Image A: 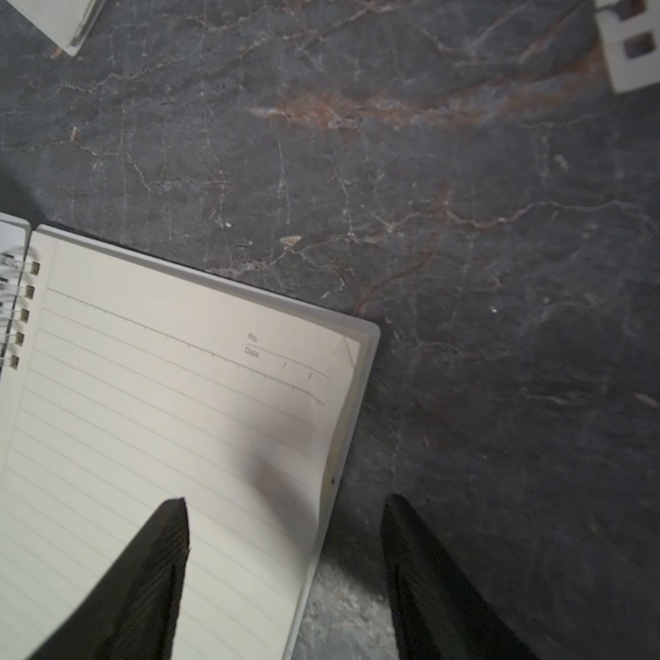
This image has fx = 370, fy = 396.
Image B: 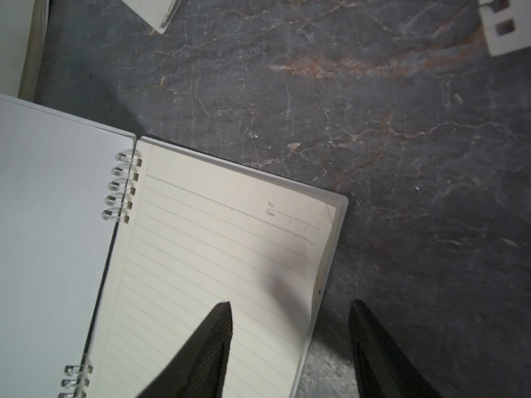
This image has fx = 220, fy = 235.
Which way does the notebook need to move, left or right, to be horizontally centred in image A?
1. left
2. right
2
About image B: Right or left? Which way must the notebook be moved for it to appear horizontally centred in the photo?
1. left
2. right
2
